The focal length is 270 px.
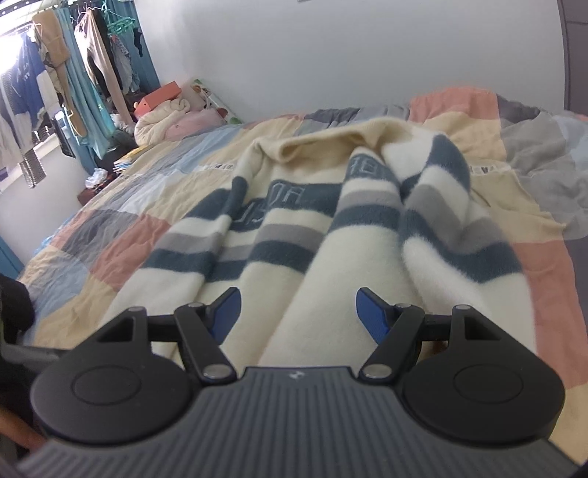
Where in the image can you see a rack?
[24, 27]

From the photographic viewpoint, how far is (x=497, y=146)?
1.251ft

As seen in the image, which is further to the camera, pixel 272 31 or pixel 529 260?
pixel 272 31

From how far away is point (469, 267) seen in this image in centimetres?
19.4

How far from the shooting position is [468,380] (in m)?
0.05

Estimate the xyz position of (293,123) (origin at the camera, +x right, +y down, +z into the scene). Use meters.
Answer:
(-0.020, -0.305, 0.755)

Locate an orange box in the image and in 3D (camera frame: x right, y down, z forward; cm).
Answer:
(162, 99), at (-107.0, -99.7, 174.9)

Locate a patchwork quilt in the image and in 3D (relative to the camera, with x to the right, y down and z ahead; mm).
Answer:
[121,235], at (-393, 17, 508)

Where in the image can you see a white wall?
[331, 55]

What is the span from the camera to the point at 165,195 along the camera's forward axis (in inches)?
23.77

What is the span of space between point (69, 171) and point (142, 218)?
83.61 inches

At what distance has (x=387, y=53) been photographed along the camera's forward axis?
1258 mm

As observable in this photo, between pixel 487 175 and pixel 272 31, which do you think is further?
pixel 272 31

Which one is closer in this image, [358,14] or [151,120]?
[358,14]

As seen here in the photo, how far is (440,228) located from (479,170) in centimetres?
23.9

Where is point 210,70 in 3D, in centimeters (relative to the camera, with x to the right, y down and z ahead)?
(-68.9, -120.9, 175.2)

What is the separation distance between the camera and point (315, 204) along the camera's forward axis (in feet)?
1.18

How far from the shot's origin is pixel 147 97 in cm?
166.2

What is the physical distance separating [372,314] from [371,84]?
1.64 m

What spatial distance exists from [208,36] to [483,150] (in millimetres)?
1999

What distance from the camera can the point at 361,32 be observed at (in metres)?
1.23
